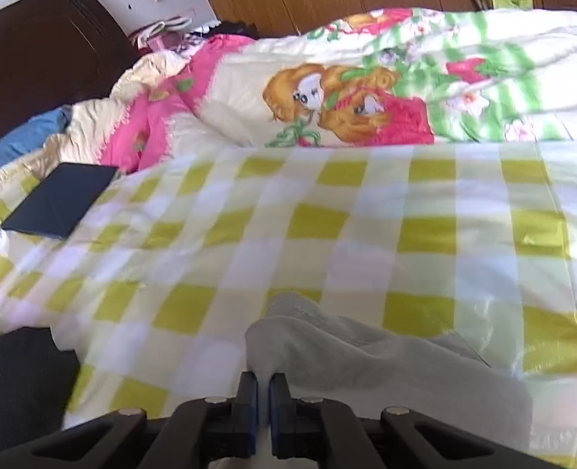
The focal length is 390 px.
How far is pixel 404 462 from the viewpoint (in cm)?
6.8

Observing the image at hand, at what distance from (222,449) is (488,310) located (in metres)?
0.256

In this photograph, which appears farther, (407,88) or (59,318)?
(407,88)

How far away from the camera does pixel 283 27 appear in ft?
6.885

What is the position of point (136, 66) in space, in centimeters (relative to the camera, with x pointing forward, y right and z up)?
(115.9, -48.6, 57.5)

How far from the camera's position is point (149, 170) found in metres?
0.683

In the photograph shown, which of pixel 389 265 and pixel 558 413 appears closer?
pixel 558 413

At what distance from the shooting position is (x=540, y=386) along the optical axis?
21.4 centimetres

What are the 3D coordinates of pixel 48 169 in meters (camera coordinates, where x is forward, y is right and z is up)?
(0.764, -0.533, 0.163)

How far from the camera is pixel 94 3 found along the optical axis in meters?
1.193

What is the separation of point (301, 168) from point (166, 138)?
13.86 inches

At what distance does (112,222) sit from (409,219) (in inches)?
17.62

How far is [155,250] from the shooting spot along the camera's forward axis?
48.5cm

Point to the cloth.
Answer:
(371, 356)

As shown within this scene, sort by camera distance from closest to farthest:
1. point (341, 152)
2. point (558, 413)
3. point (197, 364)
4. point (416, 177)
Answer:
1. point (558, 413)
2. point (197, 364)
3. point (416, 177)
4. point (341, 152)

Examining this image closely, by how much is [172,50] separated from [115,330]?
1.195 metres

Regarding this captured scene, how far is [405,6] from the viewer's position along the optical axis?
1811mm

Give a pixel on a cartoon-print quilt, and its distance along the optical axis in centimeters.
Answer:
(371, 87), 61.9 centimeters

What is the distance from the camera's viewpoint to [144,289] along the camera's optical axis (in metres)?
0.427
